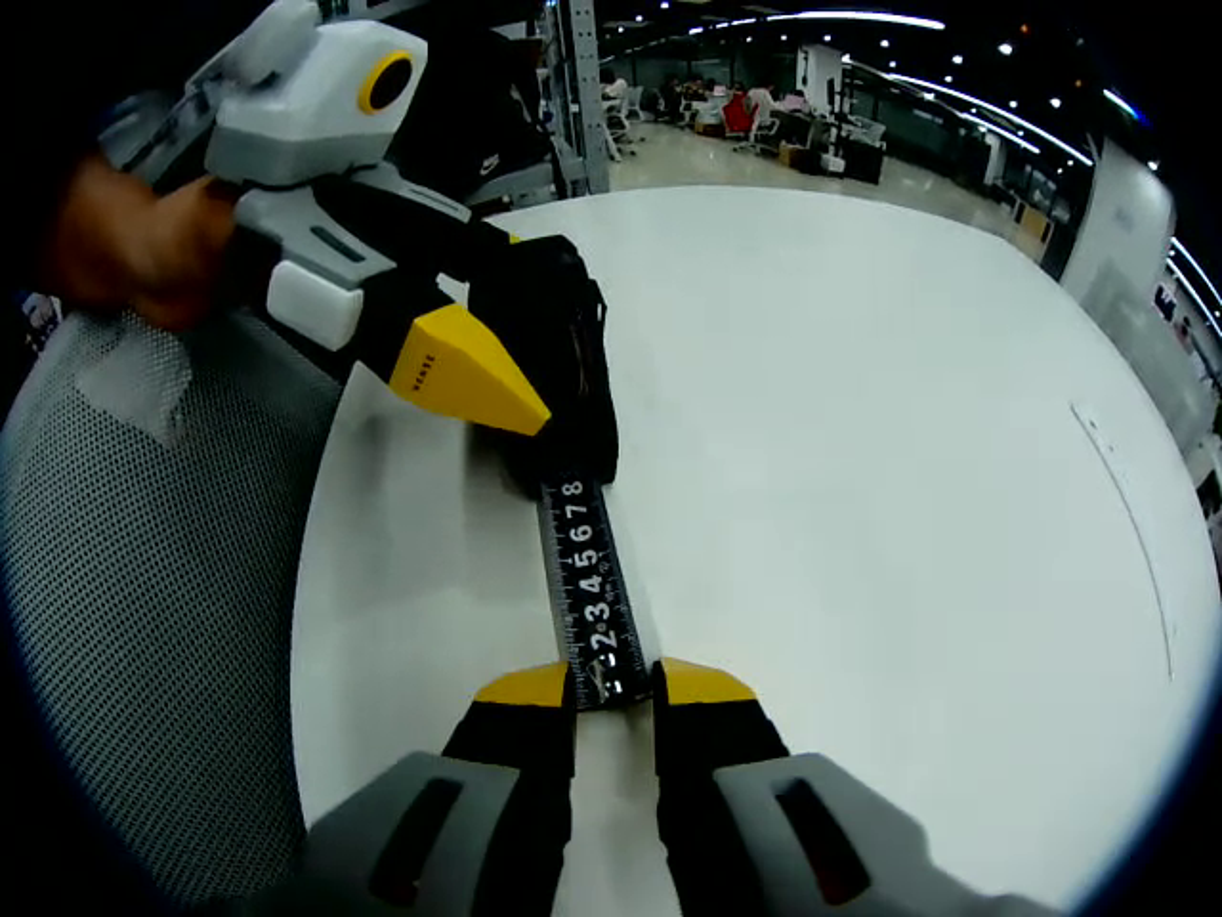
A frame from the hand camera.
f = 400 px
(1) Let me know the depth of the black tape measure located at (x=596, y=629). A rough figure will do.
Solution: 5 inches.
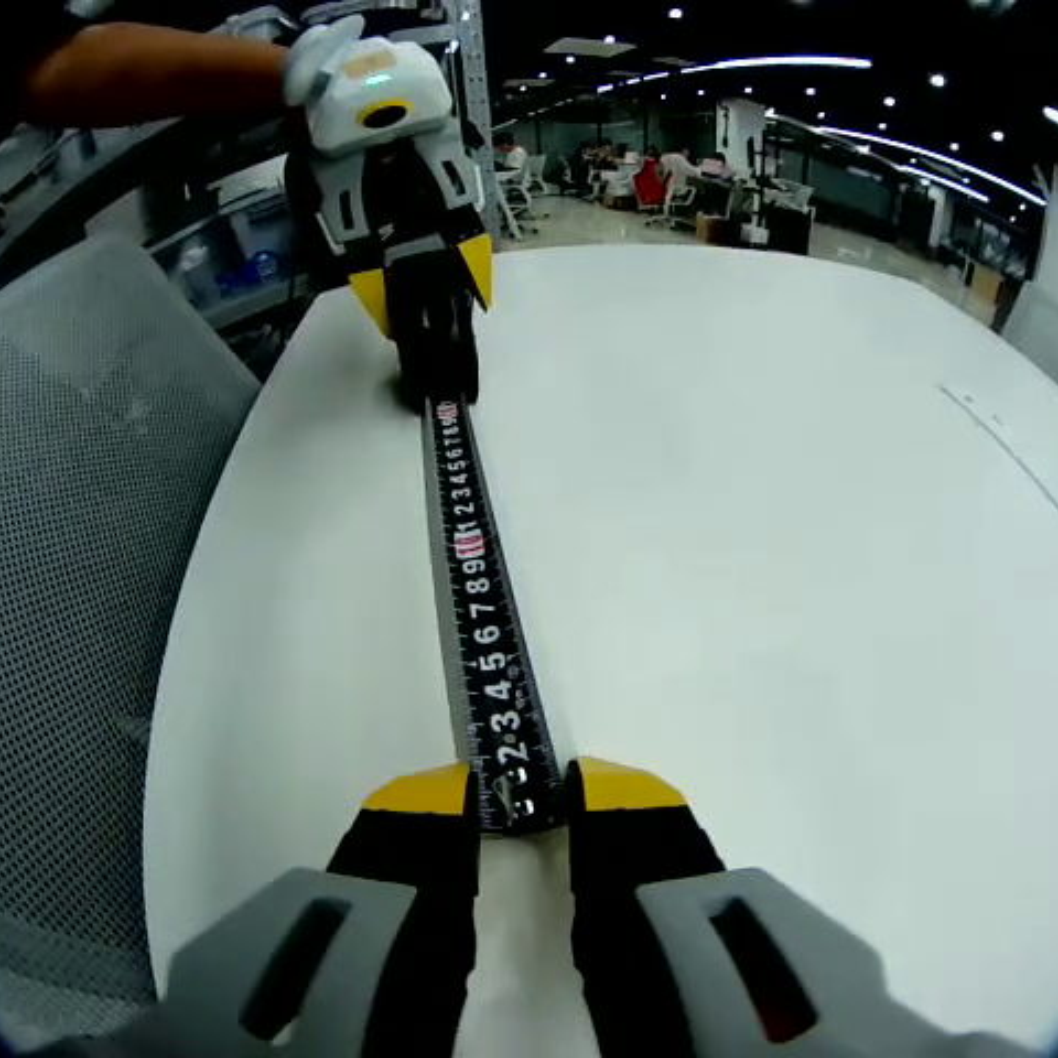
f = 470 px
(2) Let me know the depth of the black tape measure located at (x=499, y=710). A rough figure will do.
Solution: 5 inches.
